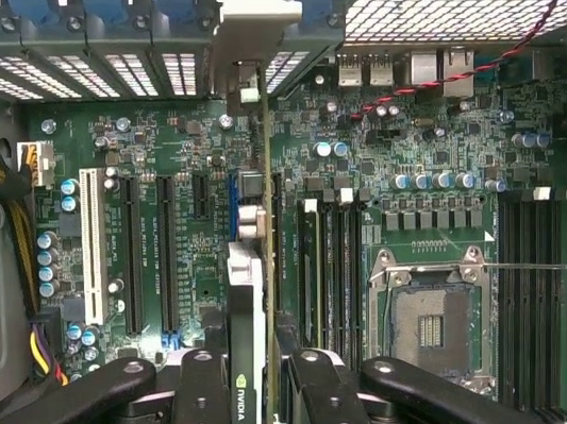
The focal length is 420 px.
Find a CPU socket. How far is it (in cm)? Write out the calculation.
Location: (430, 323)
Opposite edges: (370, 315), (490, 312)
Apparent size = sqrt((490 - 370)^2 + (315 - 312)^2) = 120 px
True size: about 7.7 cm
Depth = focal length * true size / apparent size = 420 * 7.7 / 120 = 26.9 cm
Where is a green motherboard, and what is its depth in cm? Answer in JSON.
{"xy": [206, 139], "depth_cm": 24.3}
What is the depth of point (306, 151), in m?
0.25
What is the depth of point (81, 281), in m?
0.24
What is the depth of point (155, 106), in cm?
24.1
